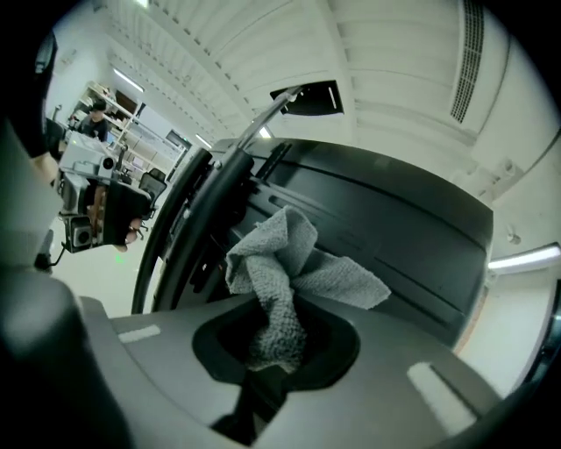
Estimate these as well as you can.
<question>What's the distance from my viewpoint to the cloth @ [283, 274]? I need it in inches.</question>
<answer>3.8 in</answer>
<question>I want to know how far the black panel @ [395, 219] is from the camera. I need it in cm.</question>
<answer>16.9 cm</answer>
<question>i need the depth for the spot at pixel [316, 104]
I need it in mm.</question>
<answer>329 mm</answer>
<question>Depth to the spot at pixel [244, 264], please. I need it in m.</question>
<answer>0.103 m</answer>
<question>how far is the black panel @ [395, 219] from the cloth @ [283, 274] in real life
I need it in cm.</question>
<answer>19.6 cm</answer>
